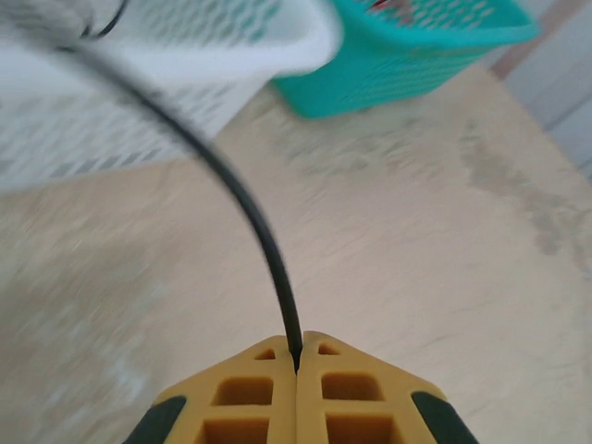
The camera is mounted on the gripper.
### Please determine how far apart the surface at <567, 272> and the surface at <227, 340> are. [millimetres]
329 millimetres

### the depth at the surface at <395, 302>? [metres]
0.23 metres

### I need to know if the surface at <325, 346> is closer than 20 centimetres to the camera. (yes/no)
yes

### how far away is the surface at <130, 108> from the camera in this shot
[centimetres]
14 centimetres

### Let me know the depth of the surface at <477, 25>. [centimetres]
35 centimetres

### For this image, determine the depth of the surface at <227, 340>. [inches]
7 inches

